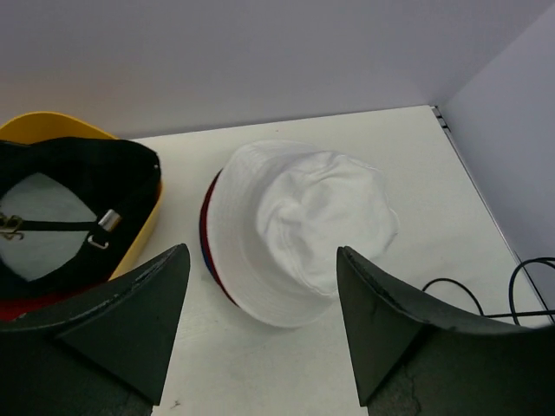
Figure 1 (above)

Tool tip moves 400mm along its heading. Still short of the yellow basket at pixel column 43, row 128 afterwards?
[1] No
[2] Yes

[1] No

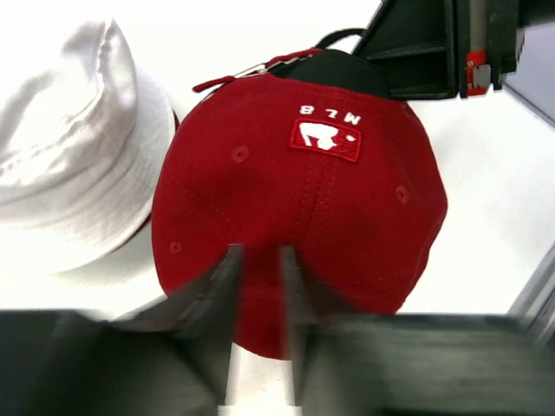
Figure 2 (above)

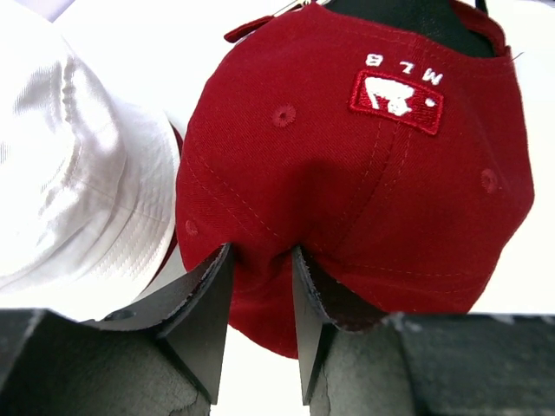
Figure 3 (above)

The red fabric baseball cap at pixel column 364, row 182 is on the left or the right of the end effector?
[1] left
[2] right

[2] right

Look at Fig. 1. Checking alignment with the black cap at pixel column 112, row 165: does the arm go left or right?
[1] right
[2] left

[2] left

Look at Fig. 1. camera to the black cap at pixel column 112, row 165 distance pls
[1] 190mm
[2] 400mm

[2] 400mm

